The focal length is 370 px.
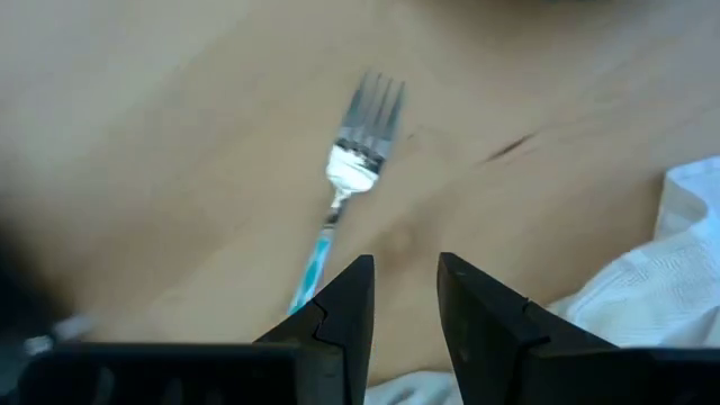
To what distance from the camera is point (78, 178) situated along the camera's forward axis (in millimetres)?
214

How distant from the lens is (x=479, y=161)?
198mm

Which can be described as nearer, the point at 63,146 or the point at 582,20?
the point at 582,20

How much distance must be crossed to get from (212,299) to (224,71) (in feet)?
0.44

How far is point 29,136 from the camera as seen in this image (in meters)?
0.21

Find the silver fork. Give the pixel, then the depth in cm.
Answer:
(351, 158), 20.0 cm

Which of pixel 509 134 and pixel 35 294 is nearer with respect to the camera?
pixel 509 134

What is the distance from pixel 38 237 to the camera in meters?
0.22

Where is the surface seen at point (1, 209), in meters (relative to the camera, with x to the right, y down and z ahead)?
(-0.219, 0.002, 0.219)

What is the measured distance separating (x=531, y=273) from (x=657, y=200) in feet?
0.25

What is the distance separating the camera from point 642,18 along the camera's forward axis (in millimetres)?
185

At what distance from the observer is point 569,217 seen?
0.654ft

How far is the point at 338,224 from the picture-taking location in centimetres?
20.7

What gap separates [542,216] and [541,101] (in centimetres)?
6.2

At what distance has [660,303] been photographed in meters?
0.17

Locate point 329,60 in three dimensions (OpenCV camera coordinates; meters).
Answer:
(-0.018, -0.079, 0.197)

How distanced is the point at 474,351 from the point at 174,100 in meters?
0.20

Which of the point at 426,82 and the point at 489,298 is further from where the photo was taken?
the point at 426,82
